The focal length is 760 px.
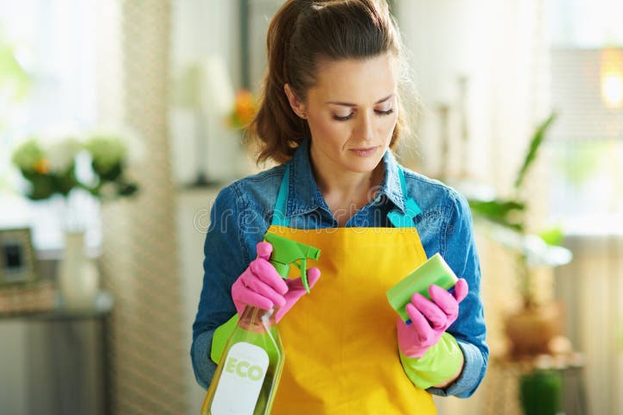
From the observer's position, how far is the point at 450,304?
3.35 feet

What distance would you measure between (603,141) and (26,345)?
2548 millimetres

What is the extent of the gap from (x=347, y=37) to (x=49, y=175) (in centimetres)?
214

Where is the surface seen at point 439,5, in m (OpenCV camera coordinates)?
(0.55, -0.86, 3.24)

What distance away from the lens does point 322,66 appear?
42.7 inches

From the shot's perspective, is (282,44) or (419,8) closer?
(282,44)

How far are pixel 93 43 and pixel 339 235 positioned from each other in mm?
2537

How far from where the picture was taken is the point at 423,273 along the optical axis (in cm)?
102

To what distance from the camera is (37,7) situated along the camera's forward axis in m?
3.38

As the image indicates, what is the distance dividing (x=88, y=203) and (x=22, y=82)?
0.61 m

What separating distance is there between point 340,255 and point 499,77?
2293 mm

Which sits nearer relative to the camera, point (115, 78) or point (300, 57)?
point (300, 57)

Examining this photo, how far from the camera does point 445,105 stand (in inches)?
122

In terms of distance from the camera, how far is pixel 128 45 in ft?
10.5

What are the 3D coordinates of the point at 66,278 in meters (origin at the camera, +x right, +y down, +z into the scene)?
(-0.97, 0.28, 3.02)

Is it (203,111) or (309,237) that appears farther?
(203,111)

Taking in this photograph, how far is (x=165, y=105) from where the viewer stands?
10.4 ft

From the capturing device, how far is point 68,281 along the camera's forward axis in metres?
3.02

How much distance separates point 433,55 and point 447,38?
3.7 inches

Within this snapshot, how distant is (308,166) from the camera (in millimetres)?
1204

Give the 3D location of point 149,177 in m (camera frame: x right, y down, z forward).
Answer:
(-0.68, -0.13, 3.22)
